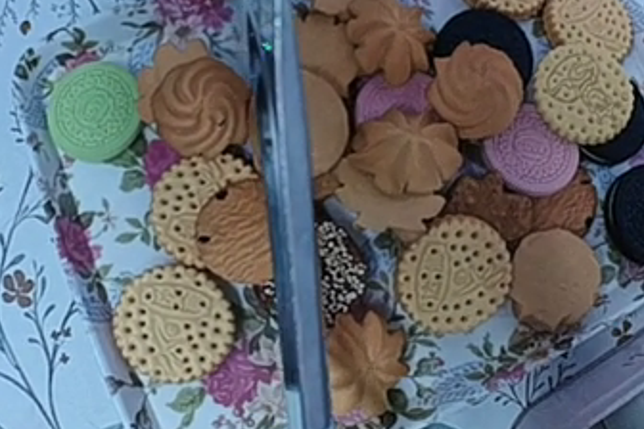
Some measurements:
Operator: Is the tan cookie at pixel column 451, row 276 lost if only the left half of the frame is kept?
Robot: yes
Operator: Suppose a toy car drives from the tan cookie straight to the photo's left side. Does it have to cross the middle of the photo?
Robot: yes
